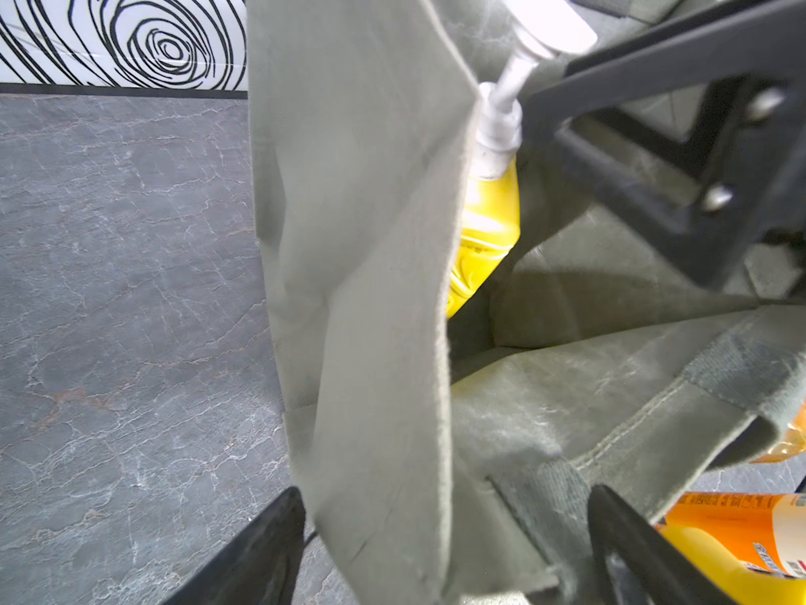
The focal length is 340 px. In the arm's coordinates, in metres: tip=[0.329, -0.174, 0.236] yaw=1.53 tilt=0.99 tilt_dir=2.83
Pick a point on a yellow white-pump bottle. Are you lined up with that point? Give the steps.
Yellow white-pump bottle: at (550, 28)
Going straight down, the gripper lands at: (341, 491)
Gap right in the image ≈ 0.014 m
Gap up in the image ≈ 0.129 m
Image right, in the arm's axes = (cos(yaw), sin(yaw)) = (cos(1.53), sin(1.53)) = (0.041, 0.999)
Image up, in the arm's axes = (-sin(yaw), cos(yaw)) = (-0.999, 0.041)
Move = gap right × image right + gap up × image up = 0.014 × (0.041, 0.999) + 0.129 × (-0.999, 0.041) = (-0.128, 0.019) m
Goal = tip + move = (0.329, -0.174) + (-0.128, 0.019) = (0.201, -0.155) m
Distance to move = √((-0.128)² + 0.019²) = 0.129 m
Lined up (within 0.02 m)? 0.129 ≥ 0.02, so no
